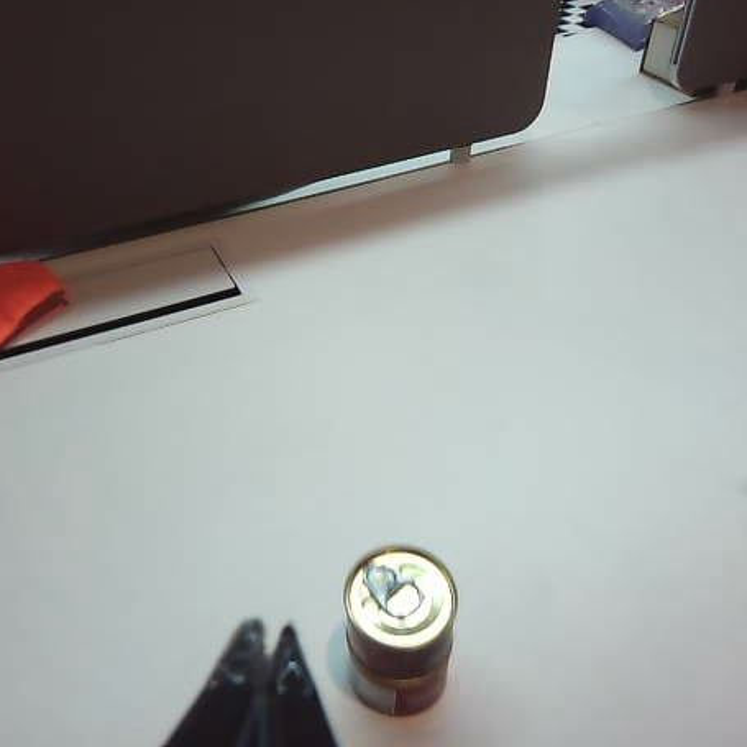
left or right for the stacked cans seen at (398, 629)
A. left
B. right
B

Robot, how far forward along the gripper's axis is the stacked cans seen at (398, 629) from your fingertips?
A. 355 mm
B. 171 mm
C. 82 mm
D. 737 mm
B

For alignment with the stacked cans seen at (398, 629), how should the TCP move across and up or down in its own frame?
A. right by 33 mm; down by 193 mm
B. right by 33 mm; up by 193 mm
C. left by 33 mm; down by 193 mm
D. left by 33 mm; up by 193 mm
A

